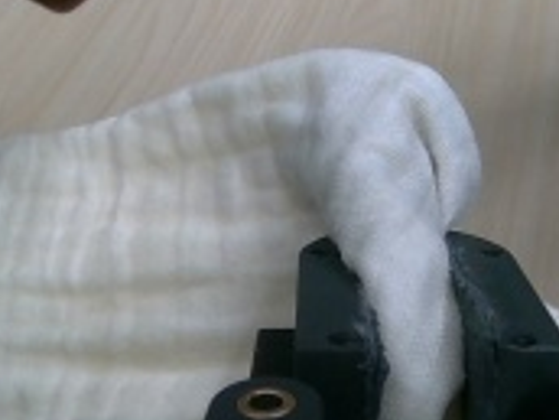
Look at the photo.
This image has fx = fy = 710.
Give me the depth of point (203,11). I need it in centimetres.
Around 44.3 cm.

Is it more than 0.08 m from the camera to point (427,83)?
Yes.

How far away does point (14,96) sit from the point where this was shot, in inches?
The camera is 16.0 in from point (14,96).

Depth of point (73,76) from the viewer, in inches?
The camera is 16.3 in from point (73,76).

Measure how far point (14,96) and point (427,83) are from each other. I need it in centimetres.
~33.2 cm

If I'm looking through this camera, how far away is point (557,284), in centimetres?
Maybe 30.5 cm.

